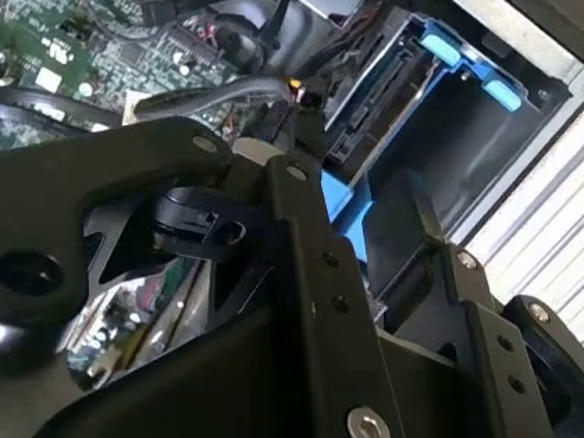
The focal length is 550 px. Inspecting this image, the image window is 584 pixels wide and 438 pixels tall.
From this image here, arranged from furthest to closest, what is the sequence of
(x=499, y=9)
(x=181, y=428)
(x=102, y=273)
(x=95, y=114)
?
1. (x=95, y=114)
2. (x=499, y=9)
3. (x=102, y=273)
4. (x=181, y=428)

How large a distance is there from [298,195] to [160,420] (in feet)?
0.178

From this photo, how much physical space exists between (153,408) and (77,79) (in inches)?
13.05

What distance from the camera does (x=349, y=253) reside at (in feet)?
0.309

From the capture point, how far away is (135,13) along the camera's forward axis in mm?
336

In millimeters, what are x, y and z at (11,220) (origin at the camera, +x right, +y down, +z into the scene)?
(-35, 0, 71)

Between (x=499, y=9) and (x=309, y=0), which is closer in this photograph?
(x=499, y=9)

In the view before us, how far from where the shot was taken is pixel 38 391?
0.218ft

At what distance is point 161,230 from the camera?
0.103 m

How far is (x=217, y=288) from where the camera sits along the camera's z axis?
109 millimetres

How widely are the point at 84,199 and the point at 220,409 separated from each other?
0.035 meters

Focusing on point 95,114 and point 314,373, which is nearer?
point 314,373

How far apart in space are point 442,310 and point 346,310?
0.033m

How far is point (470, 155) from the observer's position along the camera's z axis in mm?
261

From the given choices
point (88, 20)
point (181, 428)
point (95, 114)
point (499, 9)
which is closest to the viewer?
point (181, 428)

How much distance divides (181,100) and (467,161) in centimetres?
14.4

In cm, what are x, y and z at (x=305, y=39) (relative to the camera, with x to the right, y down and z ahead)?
(0.9, -11.5, 34.8)

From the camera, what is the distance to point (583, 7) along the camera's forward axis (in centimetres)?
18.4

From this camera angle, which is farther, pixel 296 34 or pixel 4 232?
pixel 296 34

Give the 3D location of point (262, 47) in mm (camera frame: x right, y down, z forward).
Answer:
(-18, -107, 340)

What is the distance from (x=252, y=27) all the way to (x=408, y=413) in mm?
294

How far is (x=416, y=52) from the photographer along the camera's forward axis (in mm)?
213

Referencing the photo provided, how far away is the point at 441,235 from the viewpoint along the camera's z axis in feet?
0.416
